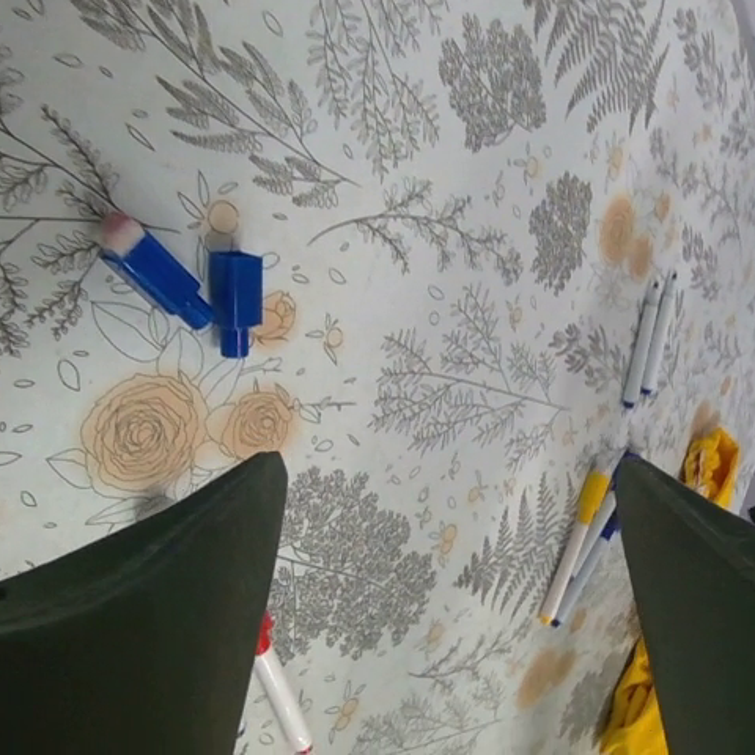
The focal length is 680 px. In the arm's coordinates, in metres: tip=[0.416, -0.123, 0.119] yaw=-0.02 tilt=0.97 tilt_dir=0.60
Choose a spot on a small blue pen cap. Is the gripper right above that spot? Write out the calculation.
Small blue pen cap: at (232, 268)
Going straight down, the gripper lands at: (189, 360)
Offset right in the image ~ 0.011 m
Offset up in the image ~ 0.030 m
Image right, in the arm's axes = (cos(yaw), sin(yaw)) = (cos(-0.02), sin(-0.02)) = (1.000, -0.020)
Image up, in the arm's axes = (-sin(yaw), cos(yaw)) = (0.020, 1.000)
Move = offset right * image right + offset up * image up = 0.011 * (1.000, -0.020) + 0.030 * (0.020, 1.000) = (0.012, 0.030) m
New position = tip + move = (0.416, -0.123) + (0.012, 0.030) = (0.428, -0.093) m
Distance to move = sqrt(0.012**2 + 0.030**2) = 0.032 m
Lined up (within 0.02 m)? 0.032 >= 0.02, so no
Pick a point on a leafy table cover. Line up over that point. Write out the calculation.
Leafy table cover: at (467, 161)
Going straight down, the gripper lands at: (189, 360)
Offset right in the image ~ 0.134 m
Offset up in the image ~ 0.057 m
Image right, in the arm's axes = (cos(yaw), sin(yaw)) = (cos(-0.02), sin(-0.02)) = (1.000, -0.020)
Image up, in the arm's axes = (-sin(yaw), cos(yaw)) = (0.020, 1.000)
Move = offset right * image right + offset up * image up = 0.134 * (1.000, -0.020) + 0.057 * (0.020, 1.000) = (0.135, 0.054) m
New position = tip + move = (0.416, -0.123) + (0.135, 0.054) = (0.551, -0.069) m
Distance to move = sqrt(0.135**2 + 0.054**2) = 0.145 m
Already lined up (within 0.02 m)? 0.145 >= 0.02, so no
